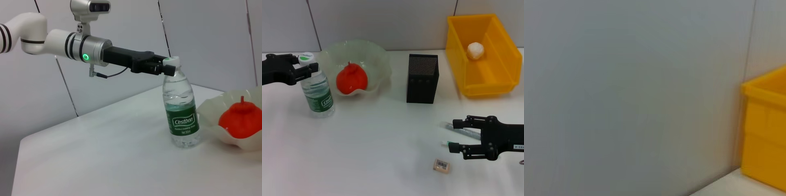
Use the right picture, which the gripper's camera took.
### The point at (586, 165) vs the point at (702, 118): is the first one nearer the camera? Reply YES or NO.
YES.

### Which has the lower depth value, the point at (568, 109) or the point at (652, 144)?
The point at (568, 109).

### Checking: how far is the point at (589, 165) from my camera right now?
About 423 millimeters.

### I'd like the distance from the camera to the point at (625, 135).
About 449 millimeters.

